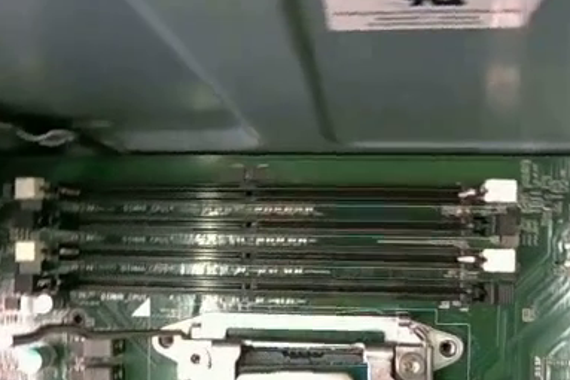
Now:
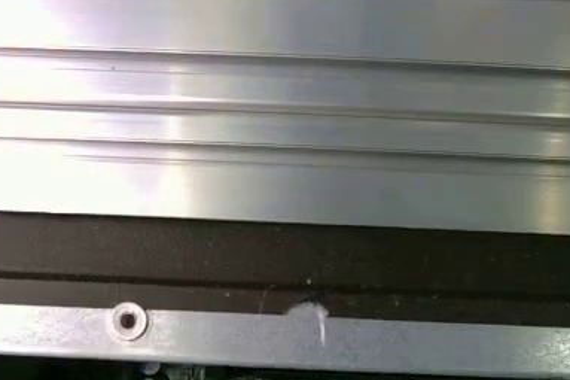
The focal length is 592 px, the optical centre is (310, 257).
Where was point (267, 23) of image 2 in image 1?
out of view
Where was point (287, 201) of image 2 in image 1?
hidden
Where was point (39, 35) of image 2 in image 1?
out of view
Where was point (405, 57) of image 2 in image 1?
out of view
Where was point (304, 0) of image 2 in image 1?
out of view
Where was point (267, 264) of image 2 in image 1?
moved
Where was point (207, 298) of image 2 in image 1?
moved
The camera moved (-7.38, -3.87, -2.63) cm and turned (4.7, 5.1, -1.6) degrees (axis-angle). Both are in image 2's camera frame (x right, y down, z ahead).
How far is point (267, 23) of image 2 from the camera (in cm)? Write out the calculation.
In image 1: out of view, so can't triangulate
Depth by eye ≈ 24.3 cm
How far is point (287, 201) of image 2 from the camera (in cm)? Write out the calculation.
In image 1: hidden, so can't triangulate
Depth by eye ≈ 24.3 cm
